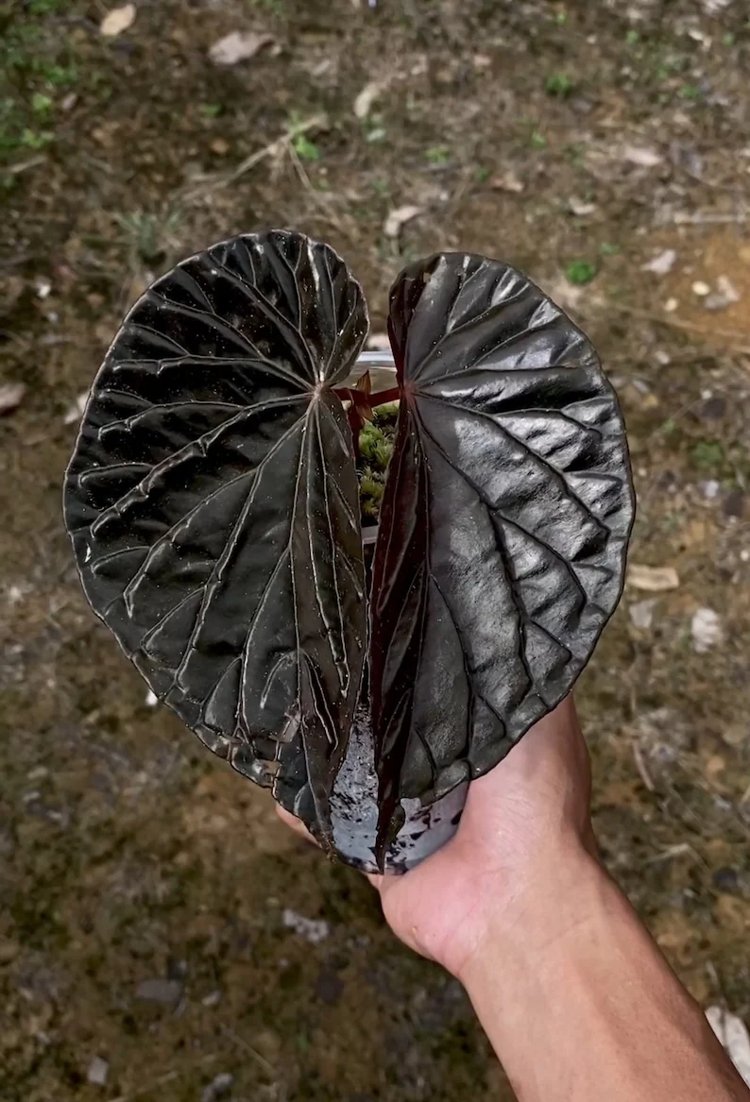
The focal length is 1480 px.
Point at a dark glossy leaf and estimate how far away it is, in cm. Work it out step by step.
Location: (232, 505)
Edges: (219, 245), (255, 778)
Span in the image = √((255 - 219)² + (778 - 245)²) = 534 px
Real span ≈ 19.8 cm
Distance from the camera = focal length · real span / span in the image = 1480 · 19.8 / 534 = 54.9 cm
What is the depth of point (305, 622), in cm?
53.8
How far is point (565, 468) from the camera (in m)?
0.536
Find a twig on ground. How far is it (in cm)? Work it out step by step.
Location: (255, 158)
Edges: (183, 202), (323, 116)
Span in the image = √((323 - 183)² + (202 - 116)²) = 164 px
Real span ≈ 11.5 cm
Distance from the camera = focal length · real span / span in the image = 1480 · 11.5 / 164 = 103.8 cm
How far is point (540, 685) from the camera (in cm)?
53.0
